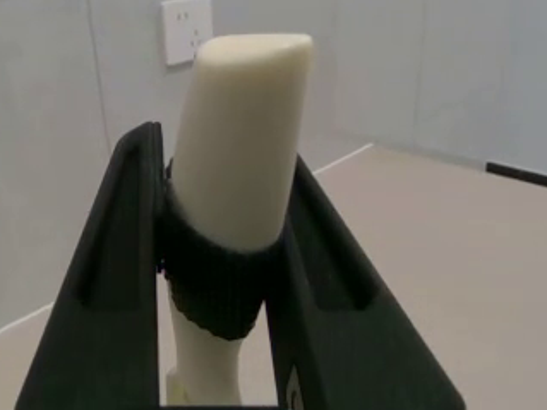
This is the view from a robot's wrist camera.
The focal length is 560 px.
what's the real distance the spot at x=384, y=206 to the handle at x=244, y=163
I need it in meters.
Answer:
0.782
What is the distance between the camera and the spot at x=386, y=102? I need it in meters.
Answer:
1.059
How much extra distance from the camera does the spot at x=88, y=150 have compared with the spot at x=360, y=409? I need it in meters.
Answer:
0.539
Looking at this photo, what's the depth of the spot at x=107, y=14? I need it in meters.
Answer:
0.567
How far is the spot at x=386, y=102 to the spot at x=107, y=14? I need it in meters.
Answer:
0.618
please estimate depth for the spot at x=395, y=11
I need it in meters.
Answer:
0.976
